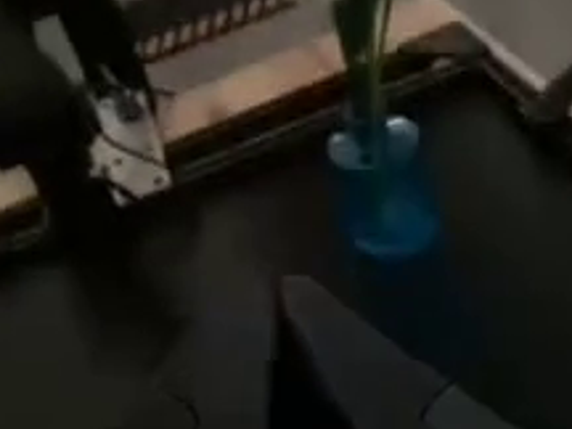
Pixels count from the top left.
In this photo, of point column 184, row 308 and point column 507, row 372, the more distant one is point column 184, row 308.
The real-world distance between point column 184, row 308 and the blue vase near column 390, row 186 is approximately 175 mm.
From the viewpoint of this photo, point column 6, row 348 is 652 mm away.
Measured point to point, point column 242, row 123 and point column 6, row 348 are 285 mm apart.
